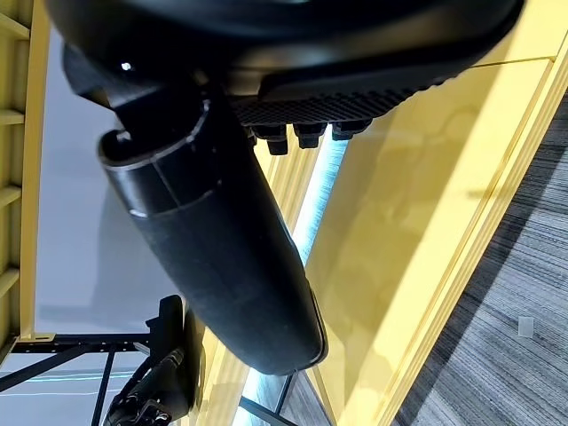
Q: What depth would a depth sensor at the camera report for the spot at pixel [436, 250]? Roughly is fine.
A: approx. 51 cm
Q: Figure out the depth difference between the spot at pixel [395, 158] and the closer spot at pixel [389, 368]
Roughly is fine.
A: approx. 9 cm
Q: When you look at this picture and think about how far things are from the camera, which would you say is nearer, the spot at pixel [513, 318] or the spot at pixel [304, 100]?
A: the spot at pixel [304, 100]
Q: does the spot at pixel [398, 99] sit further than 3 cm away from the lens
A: yes
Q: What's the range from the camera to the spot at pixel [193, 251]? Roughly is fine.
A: approx. 6 cm
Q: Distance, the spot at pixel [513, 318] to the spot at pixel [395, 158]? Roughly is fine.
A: approx. 41 cm
